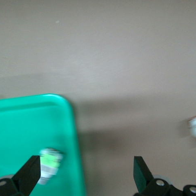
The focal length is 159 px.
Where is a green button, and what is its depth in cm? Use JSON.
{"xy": [50, 163], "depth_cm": 30.5}
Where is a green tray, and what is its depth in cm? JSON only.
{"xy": [7, 127], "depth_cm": 31.7}
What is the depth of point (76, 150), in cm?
30.1
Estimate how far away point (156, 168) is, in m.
0.330
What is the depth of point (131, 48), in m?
0.303
